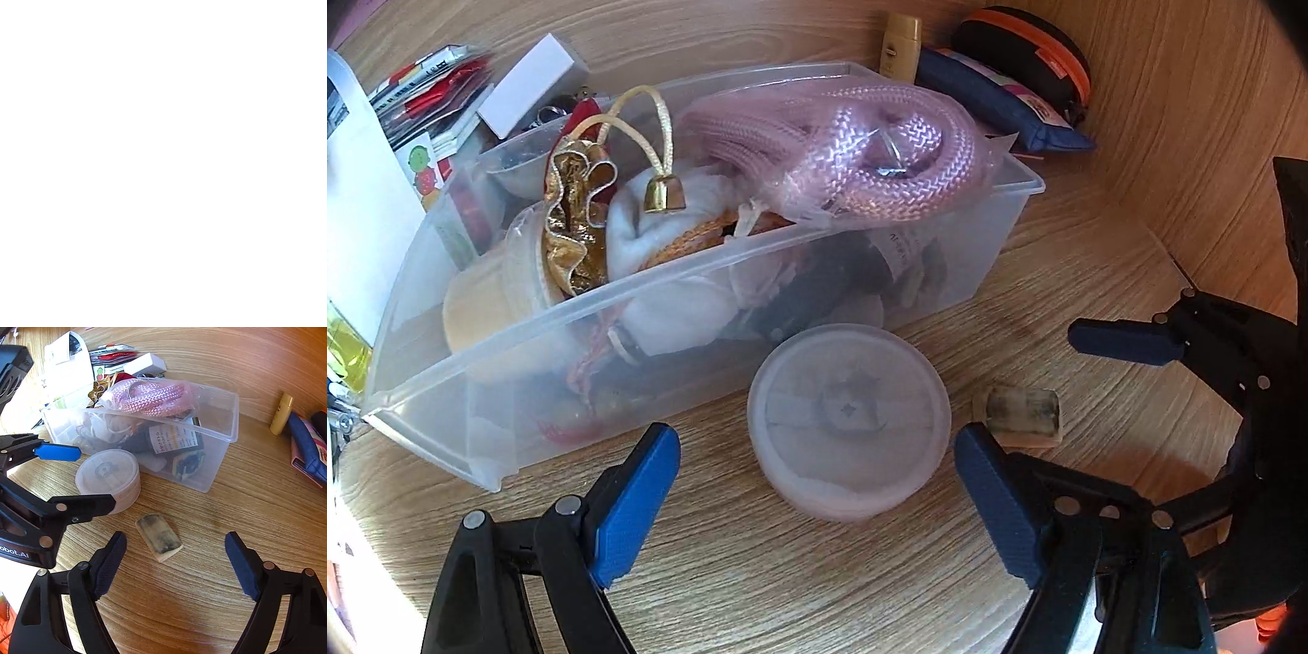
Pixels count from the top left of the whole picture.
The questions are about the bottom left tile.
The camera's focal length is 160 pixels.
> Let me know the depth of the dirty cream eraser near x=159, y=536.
0.120 m.
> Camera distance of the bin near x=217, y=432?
0.102 m.
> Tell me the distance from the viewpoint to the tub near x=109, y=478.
0.136 m.
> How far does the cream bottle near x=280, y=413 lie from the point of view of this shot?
0.221 m.
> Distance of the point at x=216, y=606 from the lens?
0.092 m.
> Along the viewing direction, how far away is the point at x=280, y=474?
0.184 m.
